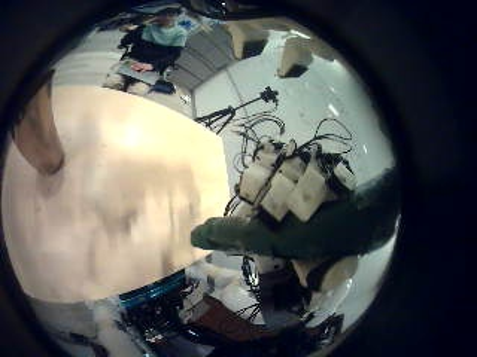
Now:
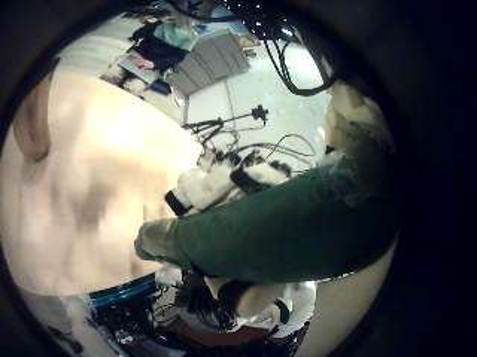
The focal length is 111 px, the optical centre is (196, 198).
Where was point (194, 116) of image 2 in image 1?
[203, 109]
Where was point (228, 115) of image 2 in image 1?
[238, 102]
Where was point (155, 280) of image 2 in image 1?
[186, 276]
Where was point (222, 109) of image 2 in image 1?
[230, 97]
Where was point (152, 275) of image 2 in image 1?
[182, 272]
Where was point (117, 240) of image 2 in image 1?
[148, 240]
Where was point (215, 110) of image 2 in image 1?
[223, 100]
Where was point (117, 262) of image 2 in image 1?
[152, 262]
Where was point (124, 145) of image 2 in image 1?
[142, 146]
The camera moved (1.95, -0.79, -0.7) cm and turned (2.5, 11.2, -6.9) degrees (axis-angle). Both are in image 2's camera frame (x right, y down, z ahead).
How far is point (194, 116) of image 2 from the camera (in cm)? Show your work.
Same point in image 1: (203, 109)
Lens distortion: too large to triangulate
Depth by eye ≈ 166.0 cm
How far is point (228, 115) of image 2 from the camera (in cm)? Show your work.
Same point in image 1: (238, 102)
Lens distortion: too large to triangulate
Depth by eye ≈ 131.8 cm
